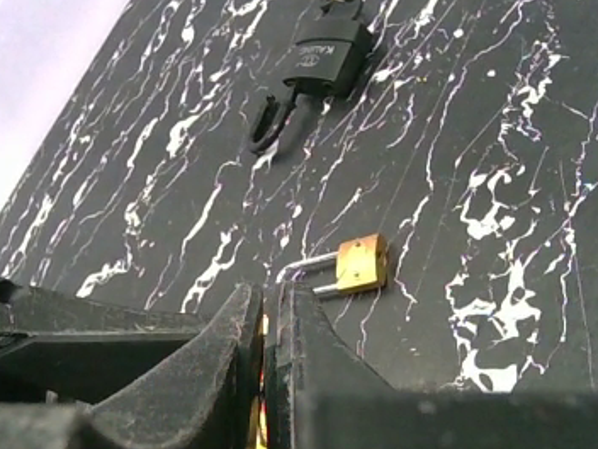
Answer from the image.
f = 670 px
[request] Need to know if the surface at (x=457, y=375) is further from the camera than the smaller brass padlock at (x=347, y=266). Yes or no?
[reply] No
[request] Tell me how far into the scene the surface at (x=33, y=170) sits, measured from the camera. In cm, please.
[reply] ~73.3 cm
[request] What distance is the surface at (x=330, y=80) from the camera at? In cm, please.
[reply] ~44.7 cm
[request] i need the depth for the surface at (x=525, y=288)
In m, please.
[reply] ~0.312 m
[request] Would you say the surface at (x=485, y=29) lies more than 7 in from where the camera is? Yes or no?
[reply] Yes
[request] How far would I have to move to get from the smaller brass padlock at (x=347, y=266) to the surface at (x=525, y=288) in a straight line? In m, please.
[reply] ~0.099 m
